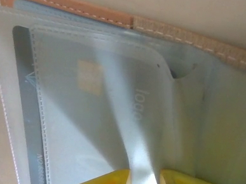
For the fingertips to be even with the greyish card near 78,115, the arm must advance 0.7 cm.
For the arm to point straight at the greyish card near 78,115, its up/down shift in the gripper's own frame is 2.5 cm up.
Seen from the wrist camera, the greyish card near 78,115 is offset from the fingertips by 2.5 cm left.
